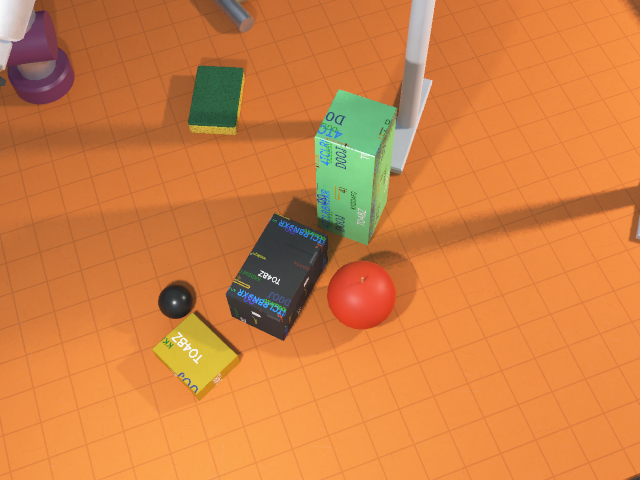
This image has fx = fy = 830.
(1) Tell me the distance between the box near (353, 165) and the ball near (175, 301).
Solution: ~10.8 inches
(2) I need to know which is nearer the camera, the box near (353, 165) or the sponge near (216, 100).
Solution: The box.
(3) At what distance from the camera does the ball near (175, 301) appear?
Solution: I'd say 39.3 inches.
